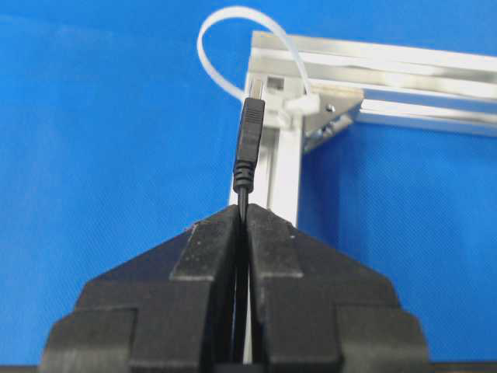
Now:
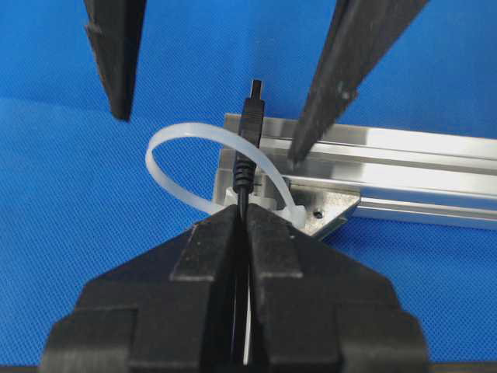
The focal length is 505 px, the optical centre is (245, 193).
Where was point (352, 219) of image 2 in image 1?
[358, 125]
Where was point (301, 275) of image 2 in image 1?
on the gripper
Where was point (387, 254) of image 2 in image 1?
[387, 153]
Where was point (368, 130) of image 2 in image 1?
[373, 44]
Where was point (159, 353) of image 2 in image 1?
on the gripper
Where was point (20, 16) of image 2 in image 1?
out of view
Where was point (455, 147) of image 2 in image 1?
[448, 59]
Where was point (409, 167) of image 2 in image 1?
[407, 74]
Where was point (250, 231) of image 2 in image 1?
on the gripper
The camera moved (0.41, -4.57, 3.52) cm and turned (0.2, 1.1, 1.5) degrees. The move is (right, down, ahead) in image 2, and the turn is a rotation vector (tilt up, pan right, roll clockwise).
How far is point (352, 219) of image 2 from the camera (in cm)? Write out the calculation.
In image 1: (358, 125)
Lens distortion: small
With the camera's turn undone = (358, 125) rotated by (-0.2, -1.1, -1.5) degrees = (346, 124)
Disparity in y = 124 - 219 = -95 px
Pixels from centre = 124 - 193 = -69 px
Depth = (focal length * move down - pixels from centre * move ahead) / disparity = (505 * (-4.57) - (-69) * 3.52) / (-95) = (-2307.85 - (-242.88)) / (-95) = -2064.97 / (-95) = 21.7 cm
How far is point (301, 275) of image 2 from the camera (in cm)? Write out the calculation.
In image 1: it moves with the camera, so can't triangulate
Depth by eye ~ 9.5 cm
